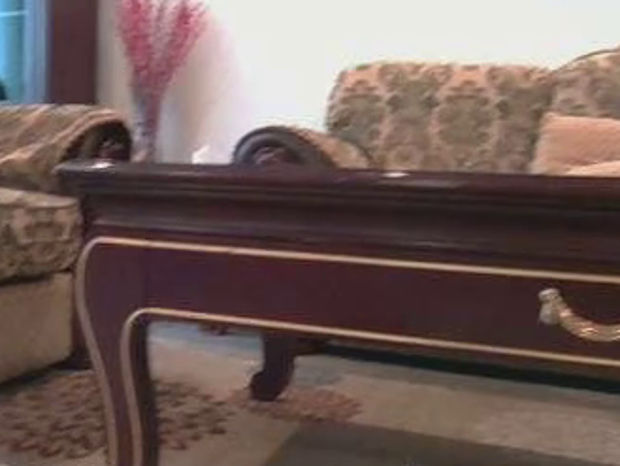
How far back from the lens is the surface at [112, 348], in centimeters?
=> 102.0 centimeters
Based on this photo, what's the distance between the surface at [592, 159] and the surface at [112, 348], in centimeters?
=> 188.9 centimeters
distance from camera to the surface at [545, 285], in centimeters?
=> 87.1 centimeters
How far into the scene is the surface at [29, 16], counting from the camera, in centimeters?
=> 303.1 centimeters
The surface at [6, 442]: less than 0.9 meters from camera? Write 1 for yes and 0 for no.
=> 0
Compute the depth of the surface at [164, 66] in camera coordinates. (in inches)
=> 124.9 inches
